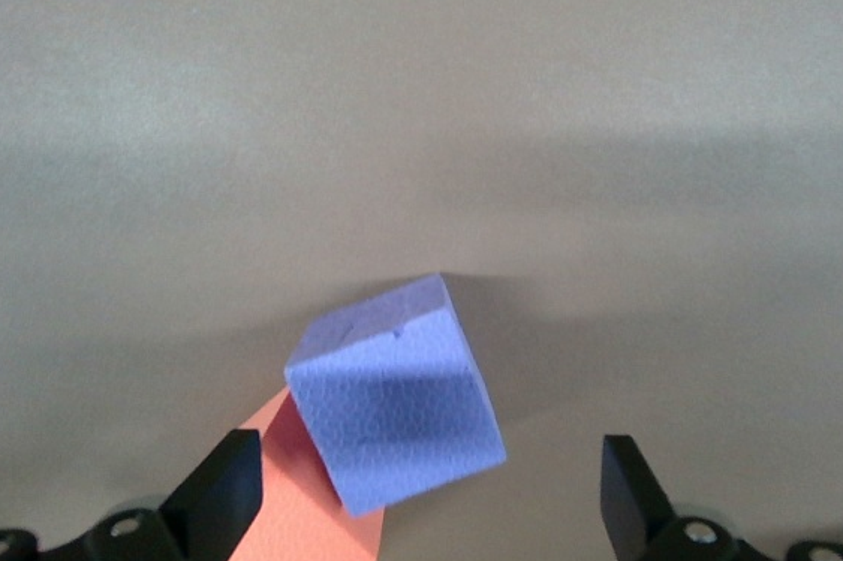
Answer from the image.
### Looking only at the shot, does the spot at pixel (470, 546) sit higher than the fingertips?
No.

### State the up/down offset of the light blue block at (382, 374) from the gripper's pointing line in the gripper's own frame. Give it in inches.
0.7 inches up relative to the gripper axis.

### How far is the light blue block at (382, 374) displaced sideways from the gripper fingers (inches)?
About 0.7 inches left, I think.

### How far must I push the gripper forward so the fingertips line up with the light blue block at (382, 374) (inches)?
Around 1.1 inches forward.

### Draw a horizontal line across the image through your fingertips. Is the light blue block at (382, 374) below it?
No.

